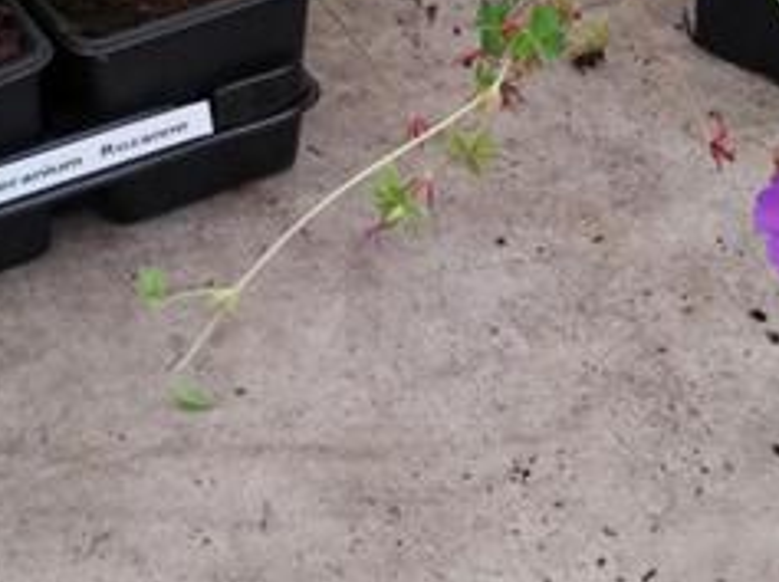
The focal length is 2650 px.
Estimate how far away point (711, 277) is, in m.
0.931
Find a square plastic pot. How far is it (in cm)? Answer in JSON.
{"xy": [169, 44], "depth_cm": 88.9}
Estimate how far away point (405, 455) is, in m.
0.862
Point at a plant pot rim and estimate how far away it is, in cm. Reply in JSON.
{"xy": [172, 18], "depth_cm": 88.6}
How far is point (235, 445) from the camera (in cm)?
86.2
